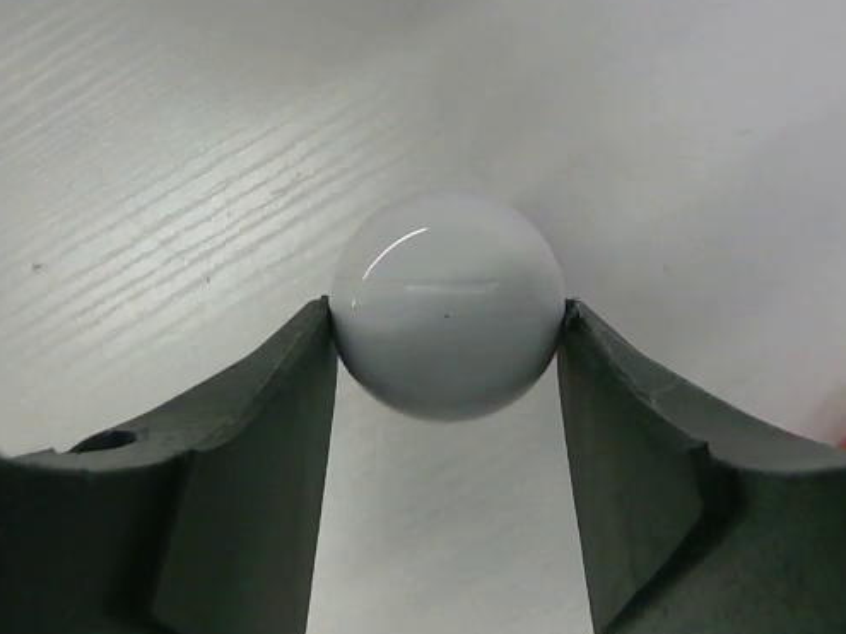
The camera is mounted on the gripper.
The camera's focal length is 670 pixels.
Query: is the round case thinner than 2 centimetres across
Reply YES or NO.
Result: NO
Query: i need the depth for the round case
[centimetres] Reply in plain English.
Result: Approximately 12.9 centimetres.
